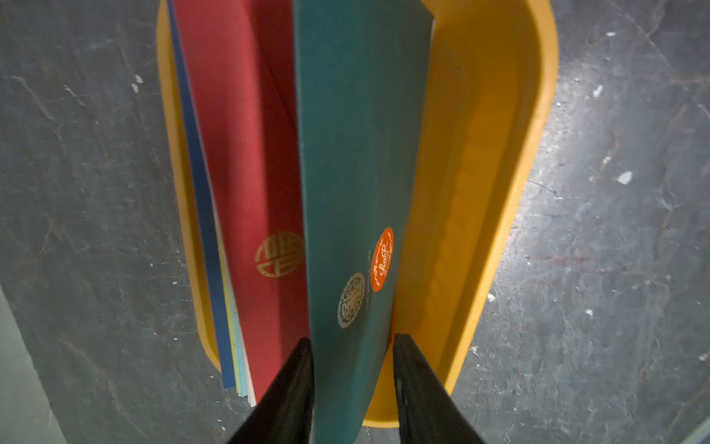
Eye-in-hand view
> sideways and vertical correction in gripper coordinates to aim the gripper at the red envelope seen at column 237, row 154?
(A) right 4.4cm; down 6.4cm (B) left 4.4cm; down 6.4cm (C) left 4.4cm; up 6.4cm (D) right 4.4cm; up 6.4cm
C
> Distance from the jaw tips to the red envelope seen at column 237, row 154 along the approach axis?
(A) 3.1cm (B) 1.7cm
A
